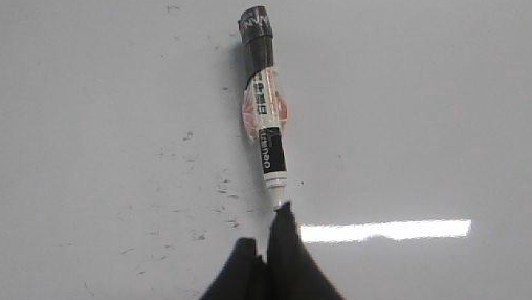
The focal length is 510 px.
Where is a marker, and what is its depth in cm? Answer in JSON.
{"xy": [264, 107], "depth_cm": 32.1}
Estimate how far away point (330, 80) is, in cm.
35.2
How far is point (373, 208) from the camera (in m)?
0.34
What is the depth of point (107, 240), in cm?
32.9
